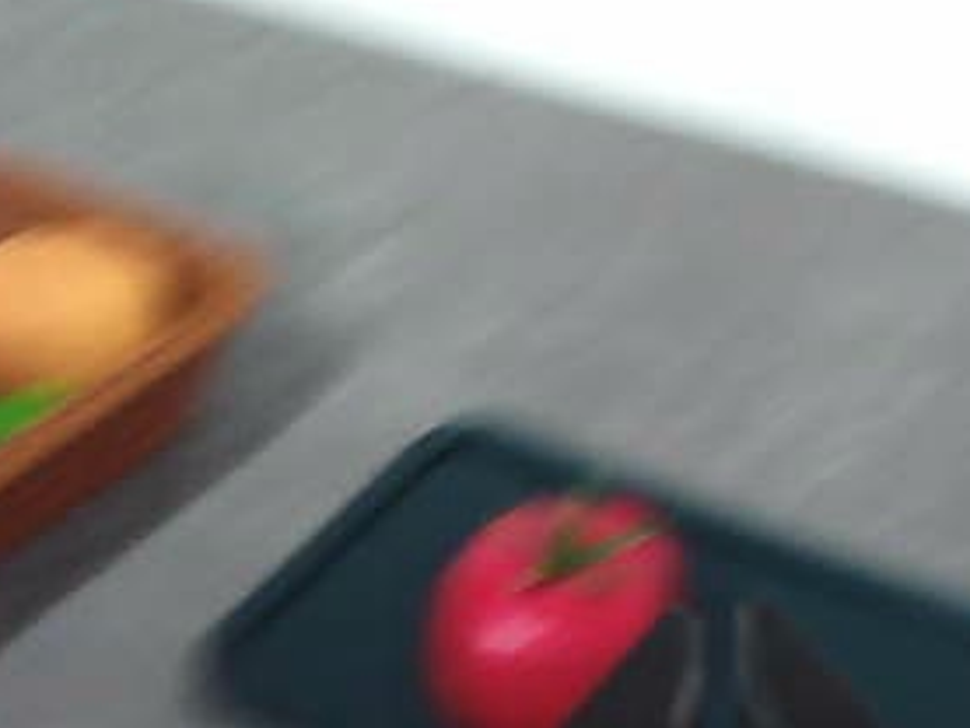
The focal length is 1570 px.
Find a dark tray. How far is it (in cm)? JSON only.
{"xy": [313, 652], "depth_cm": 55.1}
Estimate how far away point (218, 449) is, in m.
0.643
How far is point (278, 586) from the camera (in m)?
0.572
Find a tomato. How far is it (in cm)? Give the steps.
Position in the image: (569, 579)
Endpoints: (442, 712), (637, 502)
Apparent size = √((637 − 442)² + (712 − 502)²) = 287 px
True size ≈ 9.1 cm
Distance from the camera = focal length × true size ÷ apparent size = 1570 × 9.1 ÷ 287 = 49.8 cm
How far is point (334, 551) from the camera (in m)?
0.590
